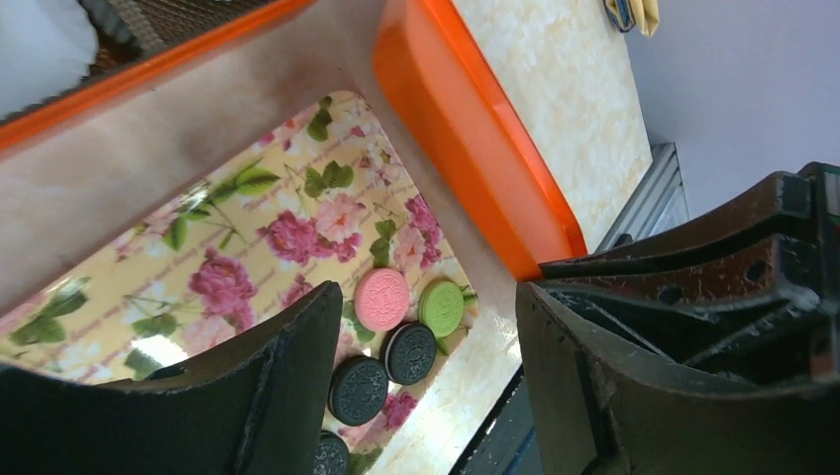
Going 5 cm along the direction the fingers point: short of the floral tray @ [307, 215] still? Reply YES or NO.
YES
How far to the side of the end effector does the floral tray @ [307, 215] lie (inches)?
2.9 to the left
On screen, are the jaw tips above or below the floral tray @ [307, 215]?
below
